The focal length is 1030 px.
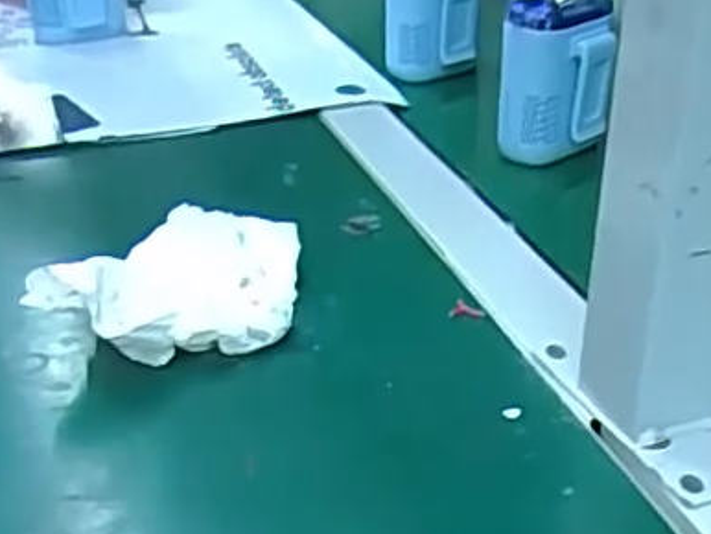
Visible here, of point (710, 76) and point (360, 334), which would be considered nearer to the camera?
point (710, 76)

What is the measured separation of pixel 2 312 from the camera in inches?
17.55

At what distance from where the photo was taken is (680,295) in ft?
1.07

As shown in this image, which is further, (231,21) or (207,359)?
(231,21)

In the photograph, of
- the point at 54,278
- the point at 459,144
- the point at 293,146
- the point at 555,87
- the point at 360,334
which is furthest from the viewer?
the point at 459,144

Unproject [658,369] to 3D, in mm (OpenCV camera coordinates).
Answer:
(100, 34, 340)

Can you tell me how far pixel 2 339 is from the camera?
0.43m

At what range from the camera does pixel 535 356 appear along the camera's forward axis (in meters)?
0.40

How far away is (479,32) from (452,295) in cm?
30.8

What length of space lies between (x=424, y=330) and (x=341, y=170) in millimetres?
179

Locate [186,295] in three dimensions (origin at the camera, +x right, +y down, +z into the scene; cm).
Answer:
(-6.6, 1.1, 40.6)

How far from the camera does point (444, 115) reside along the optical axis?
716 millimetres

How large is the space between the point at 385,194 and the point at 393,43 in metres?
0.18

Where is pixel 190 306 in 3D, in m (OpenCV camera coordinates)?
(-0.064, 0.015, 0.400)

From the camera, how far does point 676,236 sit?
1.023 ft

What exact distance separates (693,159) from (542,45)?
0.26 metres

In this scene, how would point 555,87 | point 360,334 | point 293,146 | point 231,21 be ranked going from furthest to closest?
point 231,21 → point 293,146 → point 555,87 → point 360,334

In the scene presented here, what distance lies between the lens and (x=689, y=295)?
12.85 inches

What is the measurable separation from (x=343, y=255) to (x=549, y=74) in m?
0.16

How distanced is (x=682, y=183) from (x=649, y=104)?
1.00 inches

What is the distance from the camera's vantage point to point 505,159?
0.58m

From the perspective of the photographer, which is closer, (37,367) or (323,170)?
(37,367)

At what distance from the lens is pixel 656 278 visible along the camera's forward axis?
1.059 feet
